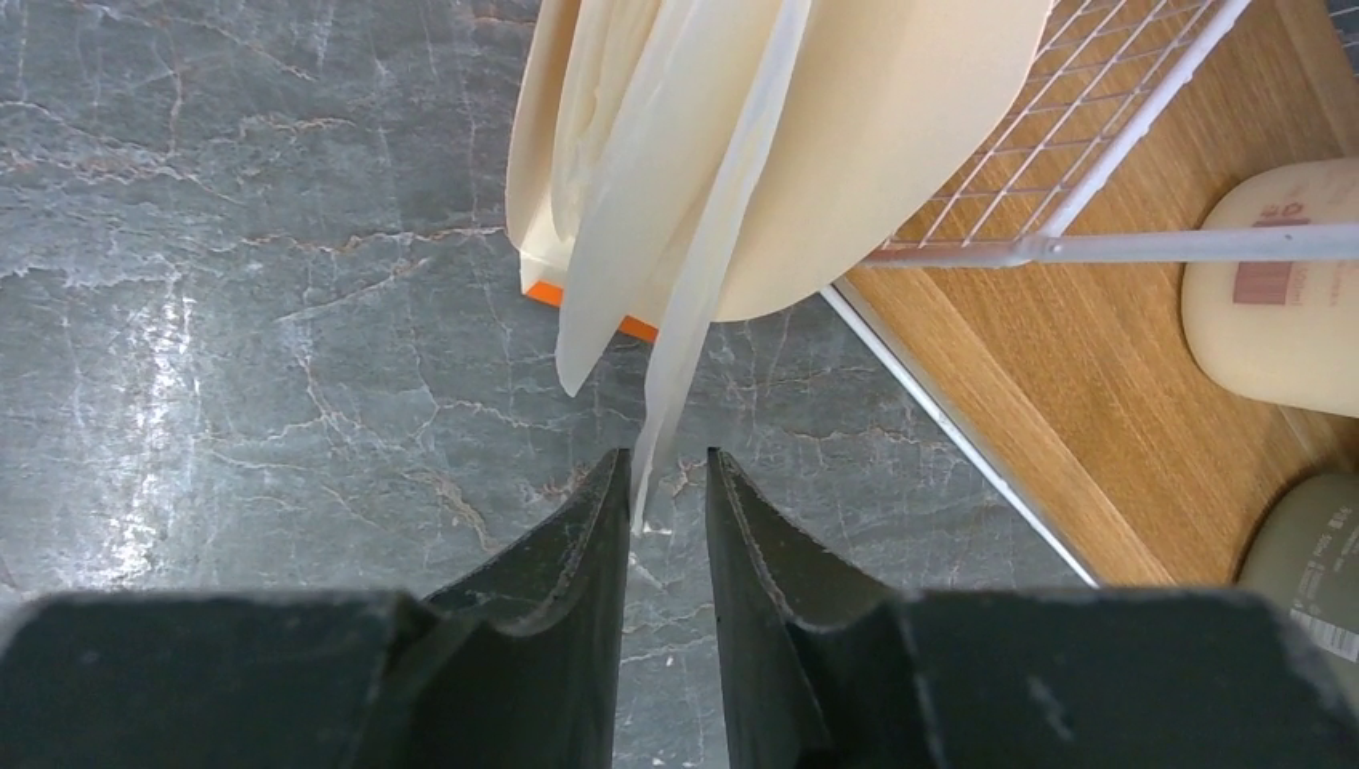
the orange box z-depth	167 mm
